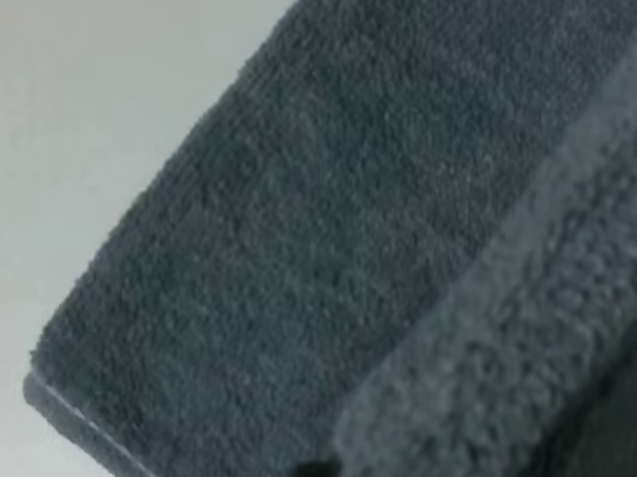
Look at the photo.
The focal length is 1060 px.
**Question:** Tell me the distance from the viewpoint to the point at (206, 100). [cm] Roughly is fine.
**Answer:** About 24cm.

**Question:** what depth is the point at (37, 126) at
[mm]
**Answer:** Roughly 251mm.

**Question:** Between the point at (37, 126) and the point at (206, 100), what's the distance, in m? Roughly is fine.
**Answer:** About 0.04m.

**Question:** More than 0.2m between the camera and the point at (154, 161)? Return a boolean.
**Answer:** True

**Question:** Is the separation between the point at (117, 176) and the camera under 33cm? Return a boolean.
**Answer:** True

